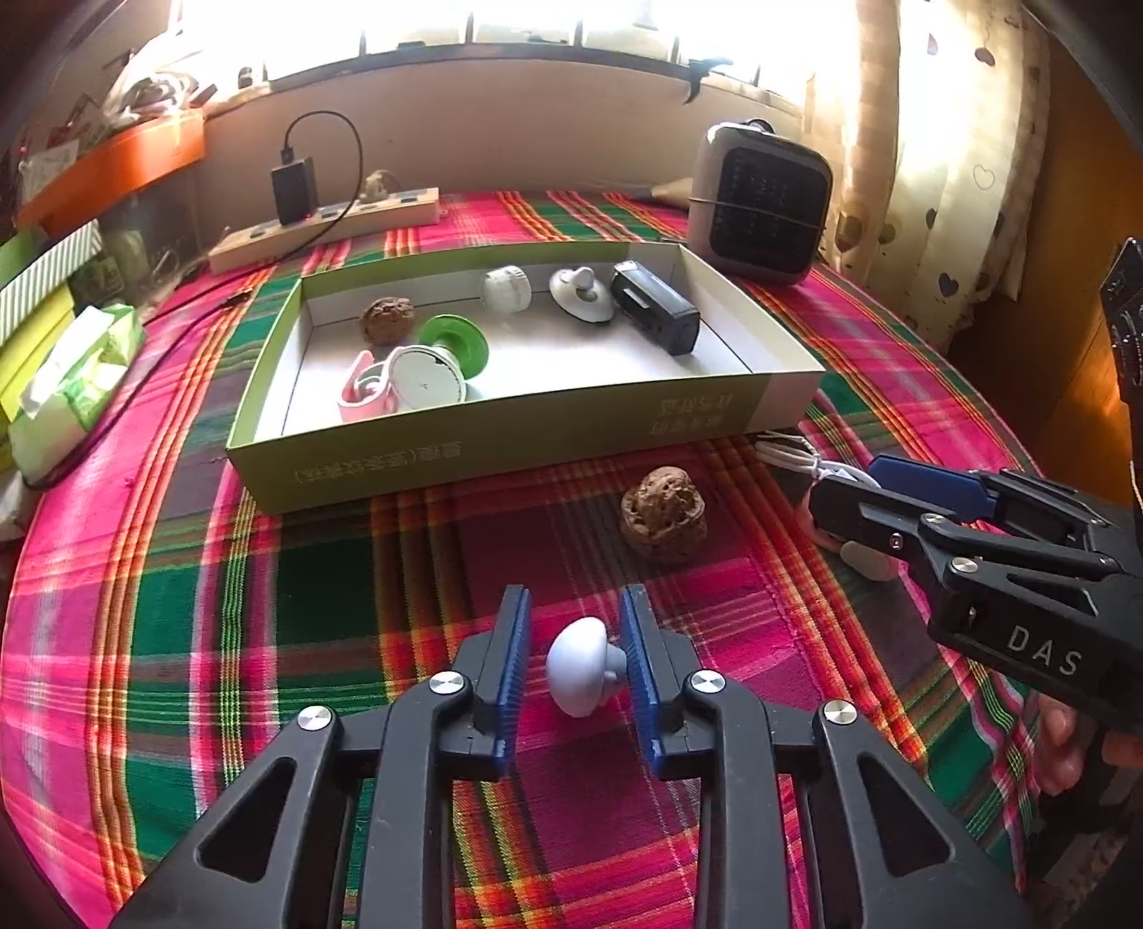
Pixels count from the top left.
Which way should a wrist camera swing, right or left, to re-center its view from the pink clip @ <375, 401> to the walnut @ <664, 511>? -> right
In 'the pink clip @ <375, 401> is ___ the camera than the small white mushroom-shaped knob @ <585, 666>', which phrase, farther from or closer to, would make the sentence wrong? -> closer to
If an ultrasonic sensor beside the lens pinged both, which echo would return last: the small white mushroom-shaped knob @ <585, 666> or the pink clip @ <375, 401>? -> the pink clip
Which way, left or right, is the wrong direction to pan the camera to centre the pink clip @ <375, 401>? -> right
